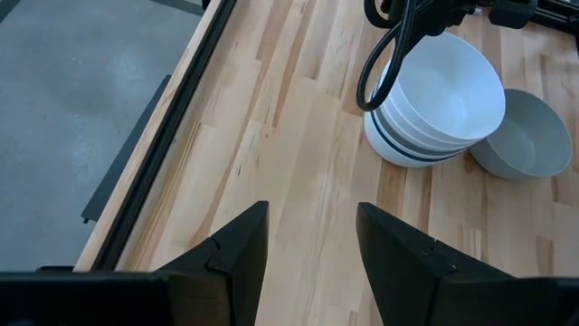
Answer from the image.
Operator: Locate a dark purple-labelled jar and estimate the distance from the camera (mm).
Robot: This image doesn't seem to have a dark purple-labelled jar in it.
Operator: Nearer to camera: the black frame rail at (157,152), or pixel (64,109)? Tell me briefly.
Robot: Going with the black frame rail at (157,152).
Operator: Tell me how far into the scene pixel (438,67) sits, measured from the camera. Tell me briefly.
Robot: Estimated at 399 mm.
